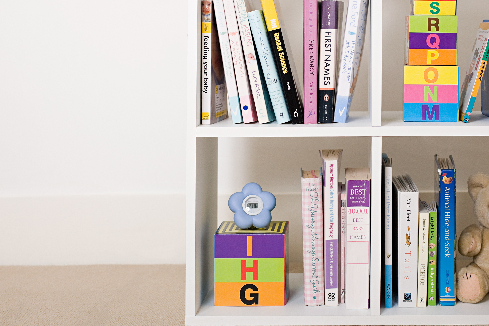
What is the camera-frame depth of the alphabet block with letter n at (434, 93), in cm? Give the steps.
Edges: (431, 65), (431, 121)
Actual size parallel to the image plane ≈ 12.8 cm
Size in the image = 121 - 65 = 56 px
Focal length ≈ 500 px
Distance = focal length · actual size / size in the image = 500 · 12.8 / 56 = 114.3 cm
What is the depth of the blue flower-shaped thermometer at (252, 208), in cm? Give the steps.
Edges: (228, 204), (276, 204)
Actual size parallel to the image plane ≈ 11.4 cm
Size in the image = 276 - 228 = 48 px
Distance = focal length · actual size / size in the image = 500 · 11.4 / 48 = 118.8 cm
